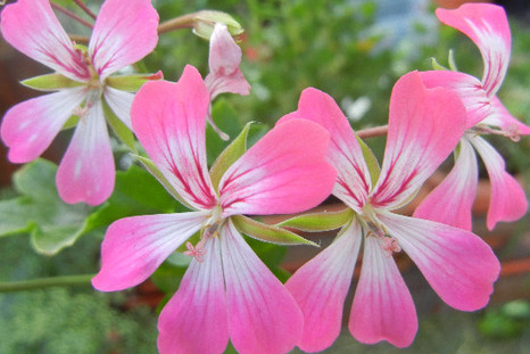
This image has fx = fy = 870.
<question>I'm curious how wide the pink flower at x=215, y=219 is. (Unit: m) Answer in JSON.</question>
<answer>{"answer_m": 0.036}</answer>
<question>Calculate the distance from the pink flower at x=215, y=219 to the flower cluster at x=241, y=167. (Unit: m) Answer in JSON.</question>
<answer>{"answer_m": 0.011}</answer>
